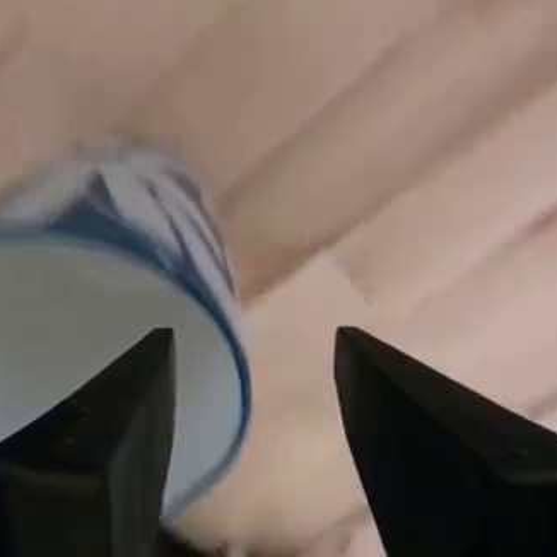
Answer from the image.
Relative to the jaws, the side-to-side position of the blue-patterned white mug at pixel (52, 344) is 4.2 centimetres to the left.
